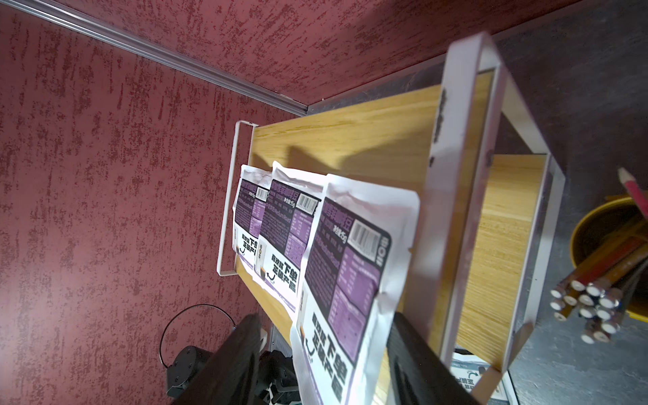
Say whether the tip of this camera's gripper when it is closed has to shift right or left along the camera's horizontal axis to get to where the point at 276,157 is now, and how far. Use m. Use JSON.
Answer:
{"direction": "left", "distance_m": 0.051}

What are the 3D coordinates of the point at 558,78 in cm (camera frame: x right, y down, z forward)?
(34.1, -15.9, 32.3)

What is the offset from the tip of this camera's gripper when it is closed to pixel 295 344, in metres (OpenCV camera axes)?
(-0.018, 0.045, 0.064)

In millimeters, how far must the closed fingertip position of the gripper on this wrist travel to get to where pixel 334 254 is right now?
40

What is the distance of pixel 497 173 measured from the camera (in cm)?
23.7

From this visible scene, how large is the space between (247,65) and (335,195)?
655mm

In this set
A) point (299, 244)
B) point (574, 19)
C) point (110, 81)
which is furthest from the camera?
point (110, 81)

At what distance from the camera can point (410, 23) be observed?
411mm

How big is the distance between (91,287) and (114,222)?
0.164m

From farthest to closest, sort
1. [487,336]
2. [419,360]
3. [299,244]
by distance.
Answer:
[487,336], [299,244], [419,360]

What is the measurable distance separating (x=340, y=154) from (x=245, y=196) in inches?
6.27

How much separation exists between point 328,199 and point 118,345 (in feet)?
2.758

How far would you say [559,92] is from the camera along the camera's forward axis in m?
0.320

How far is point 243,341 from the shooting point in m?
0.077

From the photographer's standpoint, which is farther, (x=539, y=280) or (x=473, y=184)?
(x=539, y=280)

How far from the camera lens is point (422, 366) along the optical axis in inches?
2.70

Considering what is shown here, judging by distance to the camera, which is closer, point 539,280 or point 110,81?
point 539,280

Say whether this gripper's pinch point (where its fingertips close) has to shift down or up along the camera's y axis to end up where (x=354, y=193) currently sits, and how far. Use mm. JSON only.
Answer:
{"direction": "up", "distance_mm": 53}

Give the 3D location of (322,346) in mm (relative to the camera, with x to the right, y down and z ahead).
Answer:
(1, 75, 123)

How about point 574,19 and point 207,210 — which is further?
point 207,210

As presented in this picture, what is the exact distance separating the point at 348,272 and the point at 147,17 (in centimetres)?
68.3

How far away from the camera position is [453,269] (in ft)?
0.348

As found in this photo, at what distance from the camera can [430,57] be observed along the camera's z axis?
0.498 m

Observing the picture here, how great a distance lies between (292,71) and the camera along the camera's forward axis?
0.646 metres

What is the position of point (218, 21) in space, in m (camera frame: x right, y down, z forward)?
(-0.215, -0.348, 0.479)

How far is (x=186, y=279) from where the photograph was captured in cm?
72.1

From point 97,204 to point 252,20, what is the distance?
571 mm
